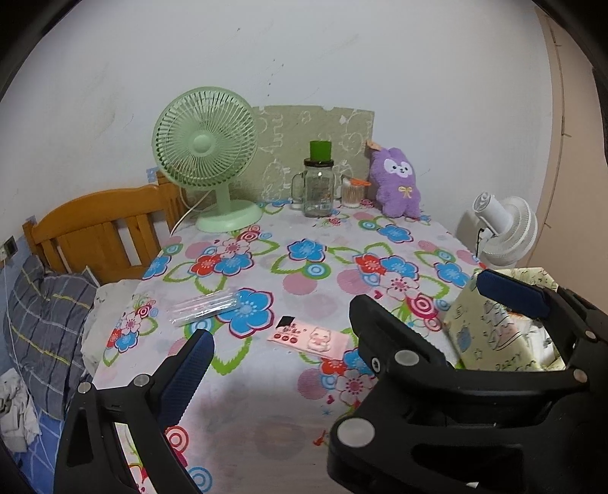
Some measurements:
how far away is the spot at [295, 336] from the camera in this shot 27.1cm
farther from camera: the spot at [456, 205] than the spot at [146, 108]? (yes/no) yes
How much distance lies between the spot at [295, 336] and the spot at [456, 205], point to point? 84.2cm
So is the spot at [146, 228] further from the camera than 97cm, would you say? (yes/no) no
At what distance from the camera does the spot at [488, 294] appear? 12.3cm
